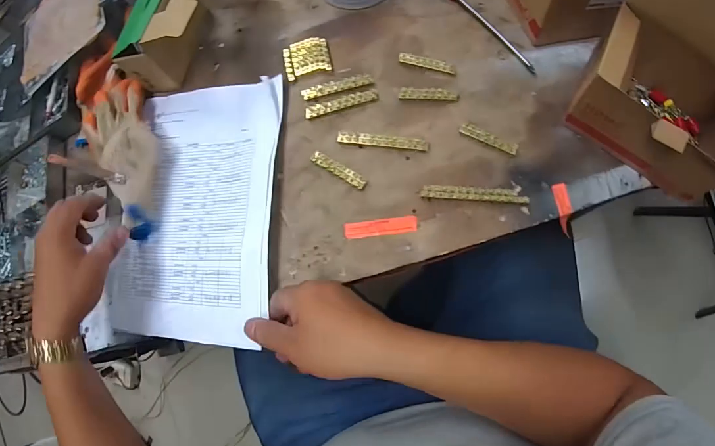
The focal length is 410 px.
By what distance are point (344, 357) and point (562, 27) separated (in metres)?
0.41

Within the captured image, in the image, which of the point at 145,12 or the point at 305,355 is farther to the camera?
the point at 145,12

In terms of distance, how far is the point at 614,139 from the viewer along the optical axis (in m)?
0.35

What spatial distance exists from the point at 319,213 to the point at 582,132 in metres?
0.30

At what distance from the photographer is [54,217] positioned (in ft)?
1.02

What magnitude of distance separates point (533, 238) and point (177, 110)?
19.51 inches

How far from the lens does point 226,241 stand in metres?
0.41

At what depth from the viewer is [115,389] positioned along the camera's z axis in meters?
1.05

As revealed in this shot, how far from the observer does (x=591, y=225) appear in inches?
35.66

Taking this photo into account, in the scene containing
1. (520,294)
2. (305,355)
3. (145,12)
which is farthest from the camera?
(520,294)

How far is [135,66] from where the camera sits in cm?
42.9

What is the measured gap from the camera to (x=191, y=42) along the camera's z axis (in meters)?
0.49

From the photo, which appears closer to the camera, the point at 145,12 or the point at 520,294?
the point at 145,12

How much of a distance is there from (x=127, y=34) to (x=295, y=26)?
20.9cm

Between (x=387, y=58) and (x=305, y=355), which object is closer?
(x=305, y=355)

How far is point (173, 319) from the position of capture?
0.40 m

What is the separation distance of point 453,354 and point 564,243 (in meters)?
0.33

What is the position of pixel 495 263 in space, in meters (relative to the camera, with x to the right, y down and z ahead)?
(0.184, 0.054, 0.521)

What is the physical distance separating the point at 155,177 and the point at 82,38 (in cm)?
25.9

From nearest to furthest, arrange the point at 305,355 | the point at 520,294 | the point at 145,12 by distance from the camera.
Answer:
the point at 305,355, the point at 145,12, the point at 520,294

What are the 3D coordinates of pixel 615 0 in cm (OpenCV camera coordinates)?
(27.7, -24.8, 32.9)

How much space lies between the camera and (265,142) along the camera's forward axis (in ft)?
1.38

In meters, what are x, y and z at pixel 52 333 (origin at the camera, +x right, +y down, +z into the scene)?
(-0.279, 0.097, 0.281)
